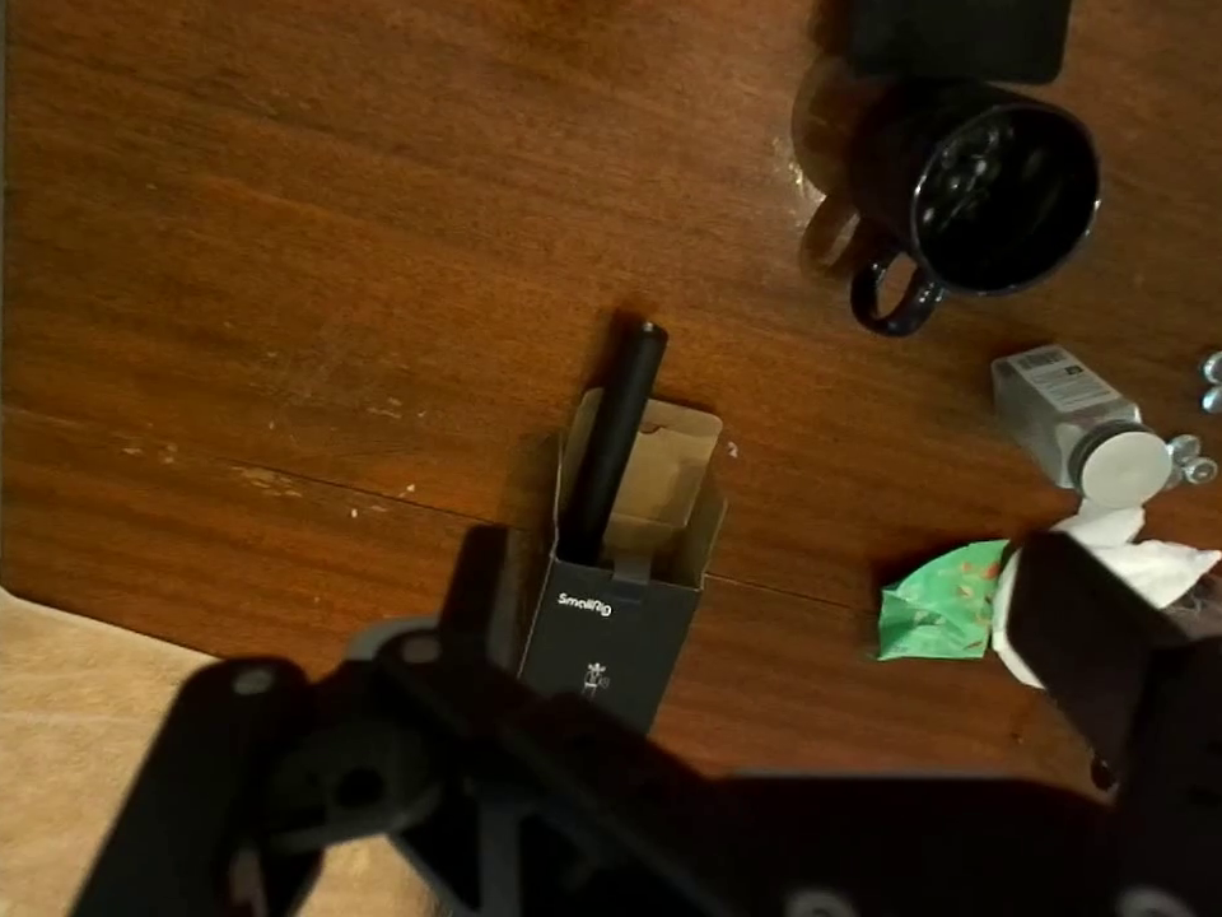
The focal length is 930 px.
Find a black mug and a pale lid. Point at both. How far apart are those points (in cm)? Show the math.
Black mug: at (974, 163), depth ~ 45.9 cm
Pale lid: at (1127, 462), depth ~ 44.6 cm
Difference in the image plane ~ 16.2 cm
Depth difference = 45.9 - 44.6 = 1.3 cm
Straight-line distance = sqrt(difference in the image plane**2 + depth difference**2) = sqrt(16.2**2 + 1.3**2) = 16.3 cm
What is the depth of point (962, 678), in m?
0.652
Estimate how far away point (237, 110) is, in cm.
45.9
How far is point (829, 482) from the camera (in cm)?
57.2
